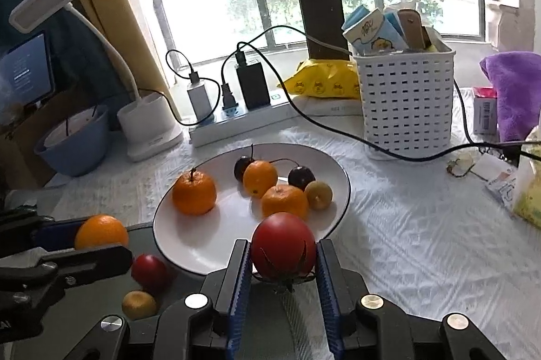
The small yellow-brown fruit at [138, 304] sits 17.9 centimetres from the camera.
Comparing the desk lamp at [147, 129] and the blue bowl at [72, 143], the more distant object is the desk lamp.
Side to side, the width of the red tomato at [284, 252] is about 2.7 centimetres.
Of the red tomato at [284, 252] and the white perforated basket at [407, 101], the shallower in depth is the red tomato.
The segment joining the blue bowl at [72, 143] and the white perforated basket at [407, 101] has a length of 47.3 centimetres.
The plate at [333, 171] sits 26.0 centimetres from the camera.
